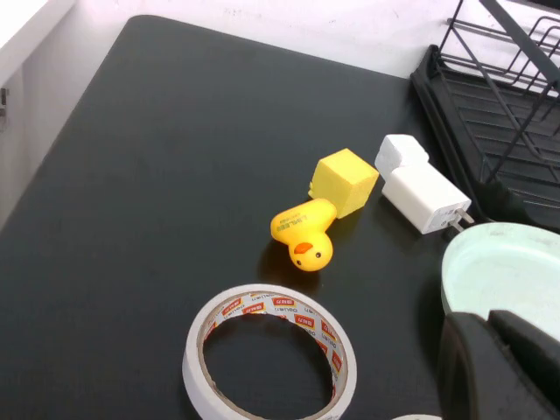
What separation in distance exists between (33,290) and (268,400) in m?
0.15

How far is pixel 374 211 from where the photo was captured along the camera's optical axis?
1.468 ft

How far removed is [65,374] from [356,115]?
1.325ft

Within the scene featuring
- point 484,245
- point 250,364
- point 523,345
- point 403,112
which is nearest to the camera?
point 523,345

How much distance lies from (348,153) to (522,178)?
219 mm

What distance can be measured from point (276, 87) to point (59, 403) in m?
0.41

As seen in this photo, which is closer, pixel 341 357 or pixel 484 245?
pixel 341 357

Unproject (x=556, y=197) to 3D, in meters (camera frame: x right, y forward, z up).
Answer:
(0.279, 0.530, 0.019)

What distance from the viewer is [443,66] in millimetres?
670

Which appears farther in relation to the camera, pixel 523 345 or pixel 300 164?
pixel 300 164

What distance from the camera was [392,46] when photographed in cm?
66.6

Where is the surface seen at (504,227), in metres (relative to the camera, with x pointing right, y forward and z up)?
(0.185, 0.432, -0.008)

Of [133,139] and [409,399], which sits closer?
[409,399]

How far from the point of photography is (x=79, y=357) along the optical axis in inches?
11.23

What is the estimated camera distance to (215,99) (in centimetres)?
52.8

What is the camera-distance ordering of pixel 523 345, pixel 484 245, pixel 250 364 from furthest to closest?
1. pixel 484 245
2. pixel 250 364
3. pixel 523 345

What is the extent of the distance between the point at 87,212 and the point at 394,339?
225 mm

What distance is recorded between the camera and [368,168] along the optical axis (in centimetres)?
42.2

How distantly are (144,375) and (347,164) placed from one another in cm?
22.3

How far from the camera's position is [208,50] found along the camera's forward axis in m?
0.60

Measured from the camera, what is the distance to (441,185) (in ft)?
1.48

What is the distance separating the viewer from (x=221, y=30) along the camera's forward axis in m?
0.66

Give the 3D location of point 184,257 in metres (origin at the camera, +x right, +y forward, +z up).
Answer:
(-0.062, 0.358, -0.028)
